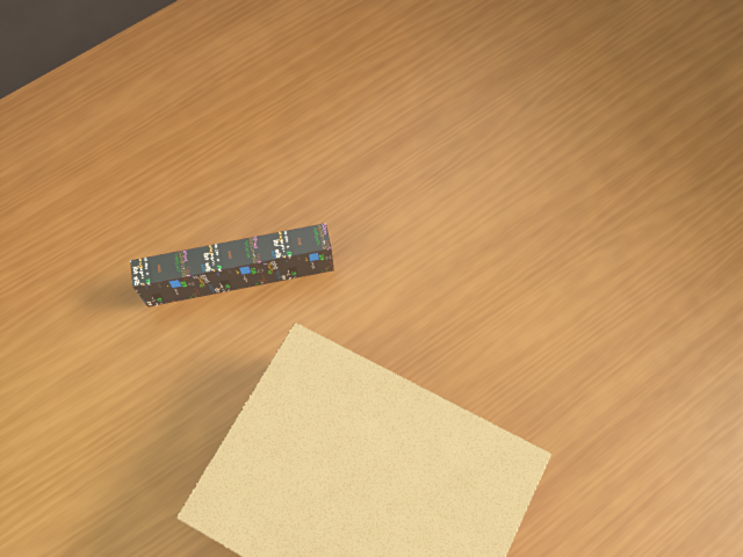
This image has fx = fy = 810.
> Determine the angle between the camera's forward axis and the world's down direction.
approx. 23°
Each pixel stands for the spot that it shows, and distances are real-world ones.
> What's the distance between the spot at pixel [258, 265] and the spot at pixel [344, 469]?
approx. 21.1 centimetres
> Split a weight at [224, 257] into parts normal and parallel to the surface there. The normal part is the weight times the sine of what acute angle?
approx. 90°
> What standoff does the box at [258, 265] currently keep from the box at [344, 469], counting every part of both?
approx. 7.7 centimetres
